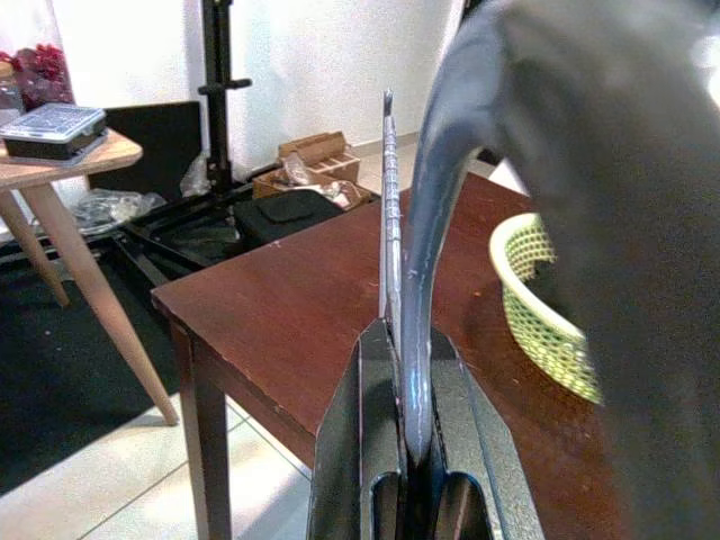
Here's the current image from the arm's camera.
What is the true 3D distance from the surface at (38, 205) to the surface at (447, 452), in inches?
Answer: Roughly 33.8 in.
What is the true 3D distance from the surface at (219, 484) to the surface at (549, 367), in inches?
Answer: Roughly 20.0 in.
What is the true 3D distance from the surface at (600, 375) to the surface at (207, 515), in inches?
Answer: Roughly 30.0 in.
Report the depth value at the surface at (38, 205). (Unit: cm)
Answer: Its depth is about 73.0 cm.
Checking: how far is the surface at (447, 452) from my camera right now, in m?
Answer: 0.067 m, roughly.
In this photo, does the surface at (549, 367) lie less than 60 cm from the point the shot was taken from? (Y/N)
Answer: Y
